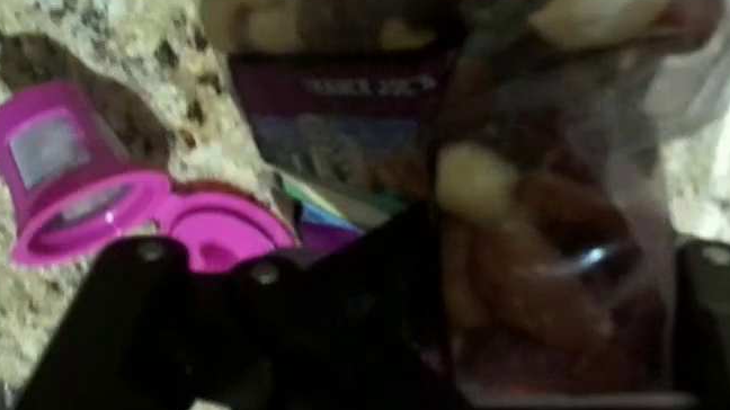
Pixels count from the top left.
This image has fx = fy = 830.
Between point column 69, row 62 and point column 570, row 220, the lens is nearest to point column 570, row 220.
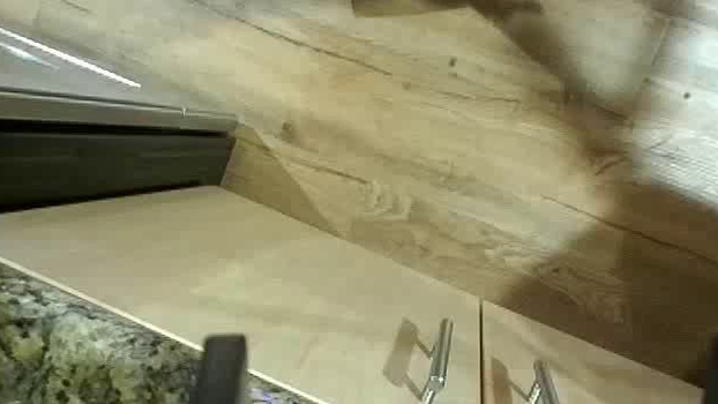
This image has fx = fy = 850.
Between point column 38, row 34 and point column 525, row 363, the lens is nearest to point column 525, row 363.
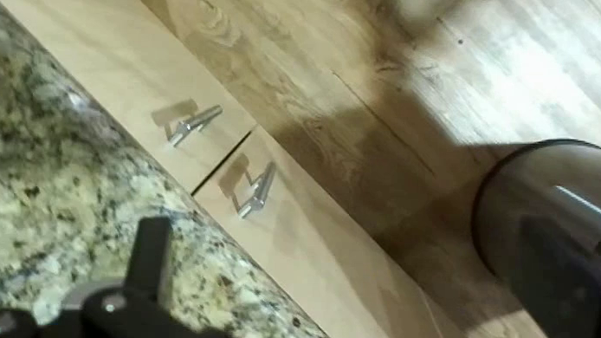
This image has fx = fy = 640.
Between point column 296, row 246 and point column 392, row 52, the lens is nearest to point column 296, row 246.
